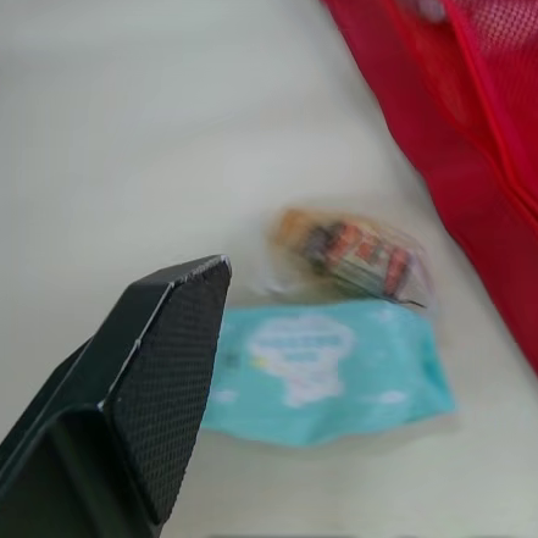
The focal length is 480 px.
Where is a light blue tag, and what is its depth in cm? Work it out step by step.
Location: (306, 376)
Edge pixels: (320, 307), (329, 439)
Apparent size = sqrt((329 - 320)^2 + (439 - 307)^2) = 132 px
Real size: about 4.7 cm
Distance from the camera = focal length * real size / apparent size = 480 * 4.7 / 132 = 17.1 cm
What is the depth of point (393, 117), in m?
0.244
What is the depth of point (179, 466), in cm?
7.3
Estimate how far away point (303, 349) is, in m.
0.173
